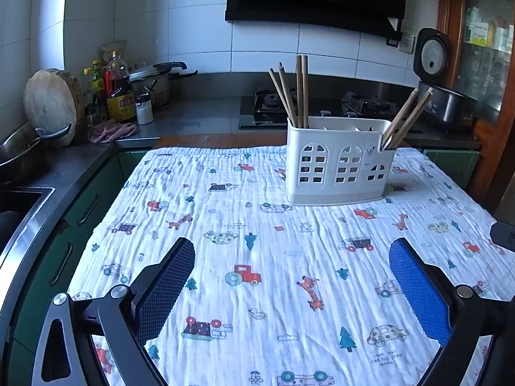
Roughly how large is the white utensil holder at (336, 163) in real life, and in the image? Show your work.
Physical size: about 15.7 cm
Opposite edges: (338, 204), (341, 117)
Size in the image = sqrt((341 - 338)^2 + (204 - 117)^2) = 87 px
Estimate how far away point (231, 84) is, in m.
1.114
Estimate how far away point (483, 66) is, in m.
0.896
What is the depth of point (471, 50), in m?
0.945
